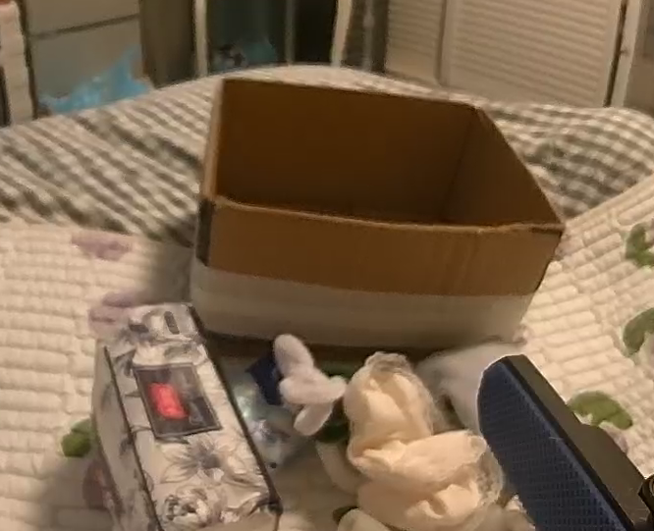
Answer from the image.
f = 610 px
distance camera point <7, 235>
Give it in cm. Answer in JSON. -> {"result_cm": 40.0}
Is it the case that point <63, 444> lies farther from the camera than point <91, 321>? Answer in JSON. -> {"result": false}
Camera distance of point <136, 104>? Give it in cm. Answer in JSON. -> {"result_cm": 65.0}
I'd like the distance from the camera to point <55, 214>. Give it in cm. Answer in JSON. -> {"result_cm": 43.7}
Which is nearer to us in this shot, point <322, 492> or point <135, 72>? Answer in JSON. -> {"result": "point <322, 492>"}
